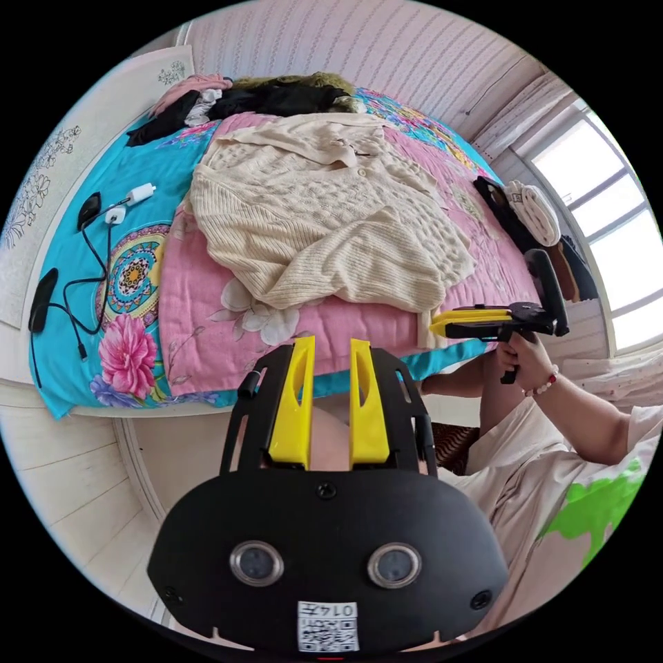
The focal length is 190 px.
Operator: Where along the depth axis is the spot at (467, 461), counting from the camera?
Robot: about 325 mm
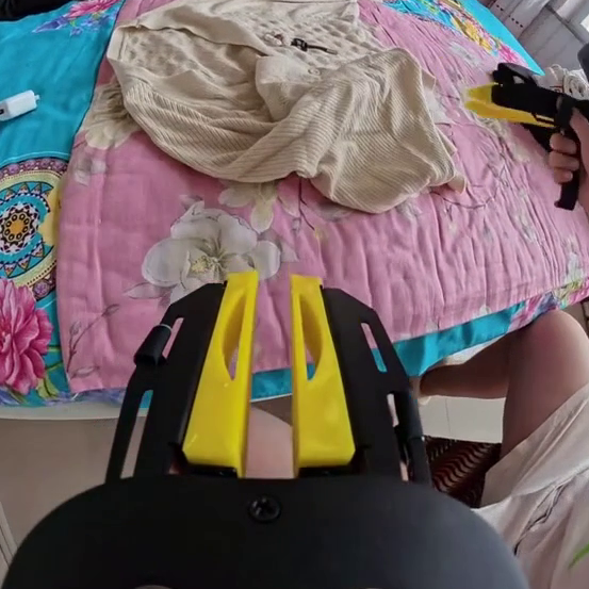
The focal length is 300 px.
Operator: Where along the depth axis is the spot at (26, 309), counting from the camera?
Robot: about 218 mm
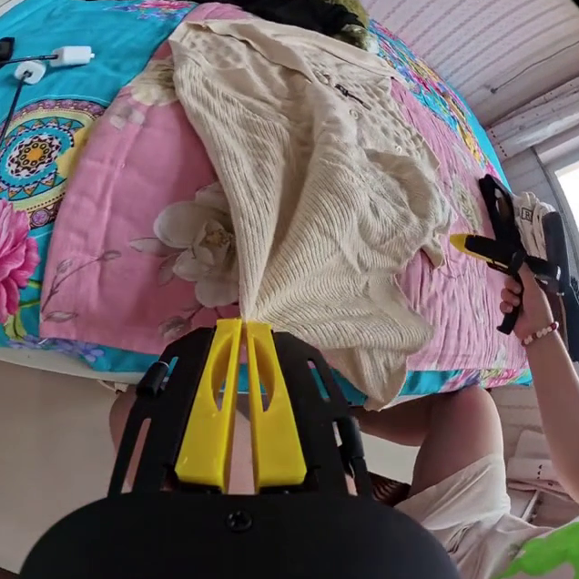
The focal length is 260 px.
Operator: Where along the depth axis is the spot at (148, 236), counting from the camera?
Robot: about 193 mm
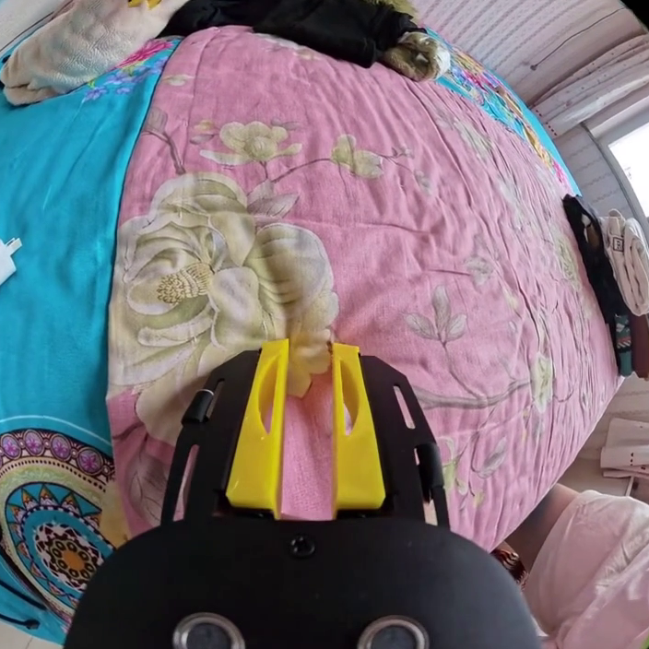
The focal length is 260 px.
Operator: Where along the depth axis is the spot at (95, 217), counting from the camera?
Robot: about 130 mm
